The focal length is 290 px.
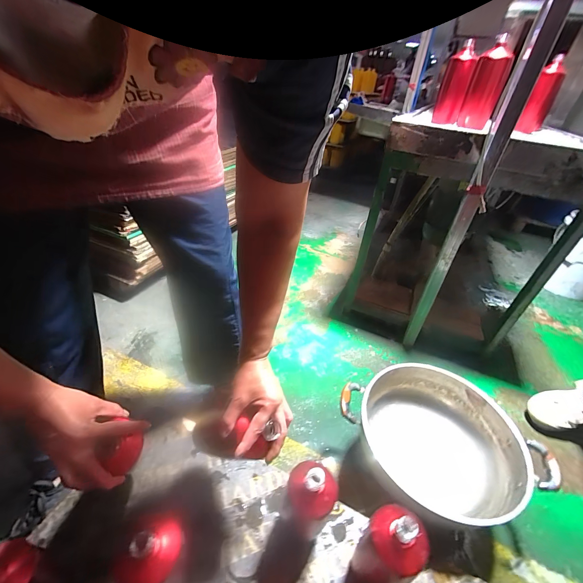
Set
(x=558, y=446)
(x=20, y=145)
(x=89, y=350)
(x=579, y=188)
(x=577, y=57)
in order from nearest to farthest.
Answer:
(x=20, y=145) → (x=89, y=350) → (x=579, y=188) → (x=558, y=446) → (x=577, y=57)

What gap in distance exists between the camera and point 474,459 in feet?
2.23

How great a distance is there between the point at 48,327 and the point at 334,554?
2.017 feet

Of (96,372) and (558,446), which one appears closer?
(96,372)

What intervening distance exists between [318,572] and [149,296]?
101.6 centimetres

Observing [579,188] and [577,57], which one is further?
[577,57]

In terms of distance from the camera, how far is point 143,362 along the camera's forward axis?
3.026 feet

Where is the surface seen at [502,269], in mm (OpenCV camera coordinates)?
(1167, -124, 1580)

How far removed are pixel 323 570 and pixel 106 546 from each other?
38.2 cm

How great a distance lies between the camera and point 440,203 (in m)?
1.04

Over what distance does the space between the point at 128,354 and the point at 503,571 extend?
3.600 ft

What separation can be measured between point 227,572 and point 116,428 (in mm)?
328

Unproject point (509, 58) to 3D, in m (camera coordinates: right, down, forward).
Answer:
(0.531, -0.569, 0.697)

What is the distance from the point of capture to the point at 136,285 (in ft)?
3.69

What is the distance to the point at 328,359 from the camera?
100.0cm

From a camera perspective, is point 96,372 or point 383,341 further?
point 383,341

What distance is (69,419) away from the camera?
365mm

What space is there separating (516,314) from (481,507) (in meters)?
0.56

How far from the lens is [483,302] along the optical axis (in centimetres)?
132.3

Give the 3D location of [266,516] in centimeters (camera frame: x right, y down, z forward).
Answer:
(-4.9, 43.4, 55.2)

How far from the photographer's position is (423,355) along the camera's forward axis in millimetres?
1020

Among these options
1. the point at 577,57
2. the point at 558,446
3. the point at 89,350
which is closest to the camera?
the point at 89,350

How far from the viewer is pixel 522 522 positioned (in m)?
0.68
